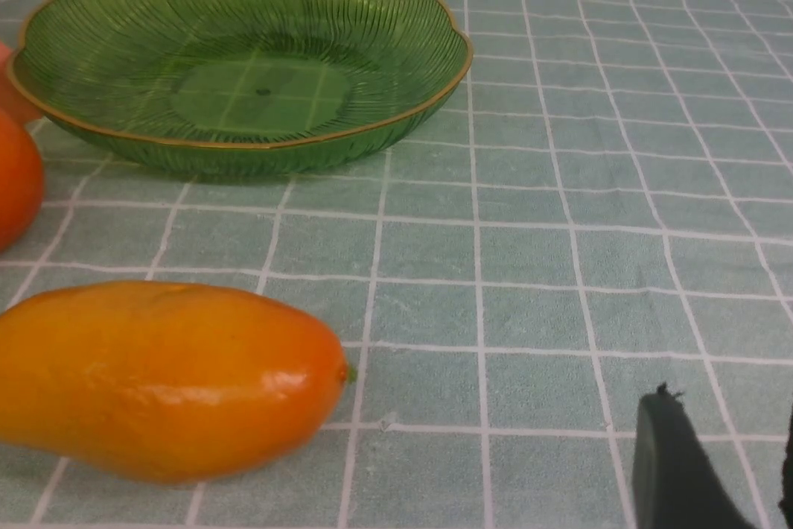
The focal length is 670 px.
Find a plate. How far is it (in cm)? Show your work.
Pixel: (243, 150)
Edge pixels: (16, 88), (456, 88)
Span in the image = 456 - 16 = 440 px
True span ≈ 21.5 cm
Distance from the camera = focal length × true span / span in the image = 670 × 21.5 / 440 = 32.7 cm
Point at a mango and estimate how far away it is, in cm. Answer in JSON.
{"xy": [154, 376], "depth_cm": 19.0}
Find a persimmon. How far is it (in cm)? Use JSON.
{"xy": [4, 179], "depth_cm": 27.1}
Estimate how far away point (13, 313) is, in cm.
21.2
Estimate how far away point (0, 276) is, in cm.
28.6
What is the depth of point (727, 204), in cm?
36.8
